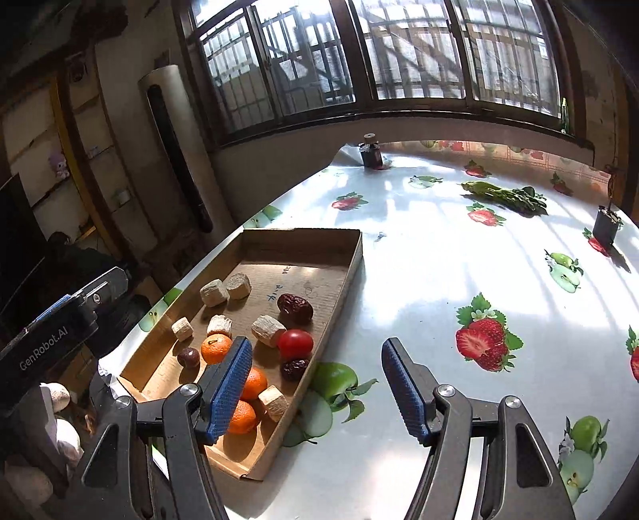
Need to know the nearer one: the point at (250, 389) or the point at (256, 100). point at (250, 389)
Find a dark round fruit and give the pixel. (189, 357)
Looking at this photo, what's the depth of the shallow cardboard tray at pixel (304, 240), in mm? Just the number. 354
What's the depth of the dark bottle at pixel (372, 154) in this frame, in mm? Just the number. 614
